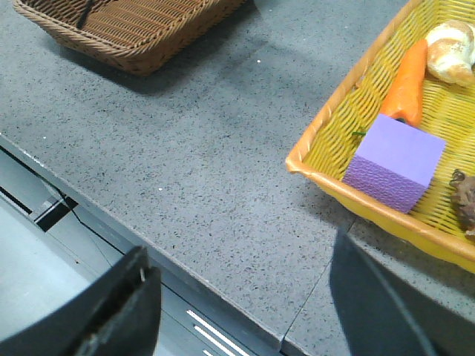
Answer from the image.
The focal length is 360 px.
### Moving forward 0.3 metres along where it's aimed, does the hand stay short of the purple block at (x=393, y=165)?
no

### How much more must the gripper move forward for its fingers to be level with the carrot at (x=403, y=100)?
0.282 metres

### Where is the bread roll at (x=450, y=53) relative to my fingertips, in my own frame?
0.237 metres right, 0.047 metres up, 0.338 metres forward

### How far to the left or right of where the gripper is pointing is the yellow basket at (x=322, y=153)?
0.075 metres right

### how far do I still have to push forward to be even with the yellow basket at (x=322, y=153)
0.220 metres

### Which way should I jog the tool to line it up with the carrot at (x=403, y=100), left or right?
right

### how much do we shift the wrist sideways to center the fingers on the purple block at (x=393, y=165)
0.122 metres right

